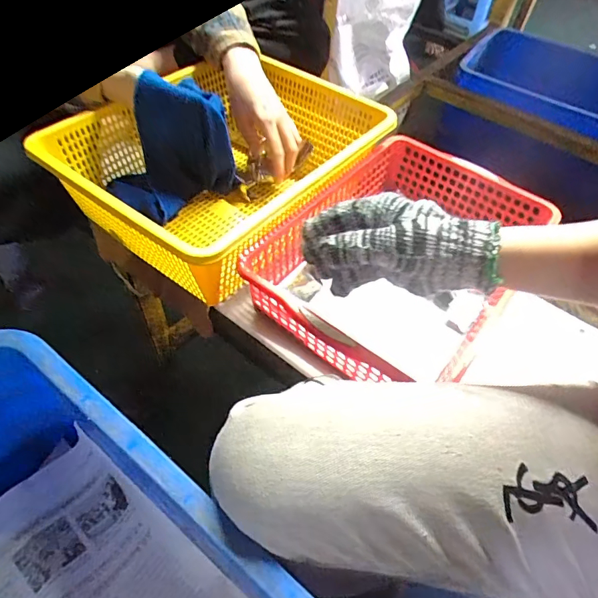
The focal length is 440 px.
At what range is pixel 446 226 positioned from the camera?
0.333 meters

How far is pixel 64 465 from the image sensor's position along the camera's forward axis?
0.430 metres

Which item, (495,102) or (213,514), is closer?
(213,514)

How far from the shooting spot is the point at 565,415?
1.093ft

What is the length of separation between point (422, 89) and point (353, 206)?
3.640ft

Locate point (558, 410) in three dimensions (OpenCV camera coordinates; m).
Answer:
(0.198, 0.085, 0.338)

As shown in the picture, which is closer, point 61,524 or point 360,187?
point 61,524

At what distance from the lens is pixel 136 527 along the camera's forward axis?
394mm

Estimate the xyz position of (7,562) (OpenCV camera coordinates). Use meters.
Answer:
(-0.247, 0.223, 0.376)

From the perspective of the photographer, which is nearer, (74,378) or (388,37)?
(74,378)

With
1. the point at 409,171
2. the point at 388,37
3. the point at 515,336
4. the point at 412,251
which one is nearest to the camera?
the point at 412,251

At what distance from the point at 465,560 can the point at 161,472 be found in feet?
0.677

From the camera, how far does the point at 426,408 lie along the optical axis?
309 mm

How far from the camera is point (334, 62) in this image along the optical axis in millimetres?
1114

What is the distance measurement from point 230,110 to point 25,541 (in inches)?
24.45

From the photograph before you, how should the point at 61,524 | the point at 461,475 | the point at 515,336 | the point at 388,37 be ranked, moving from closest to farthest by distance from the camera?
the point at 461,475 < the point at 61,524 < the point at 515,336 < the point at 388,37

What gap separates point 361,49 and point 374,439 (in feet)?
3.702

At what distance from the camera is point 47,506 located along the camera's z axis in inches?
15.95

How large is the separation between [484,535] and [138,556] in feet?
0.933

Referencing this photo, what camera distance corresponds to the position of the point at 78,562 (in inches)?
15.04

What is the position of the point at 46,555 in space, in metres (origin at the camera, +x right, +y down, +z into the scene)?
(-0.216, 0.219, 0.379)

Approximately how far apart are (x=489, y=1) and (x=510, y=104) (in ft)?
4.863

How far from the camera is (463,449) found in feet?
0.959
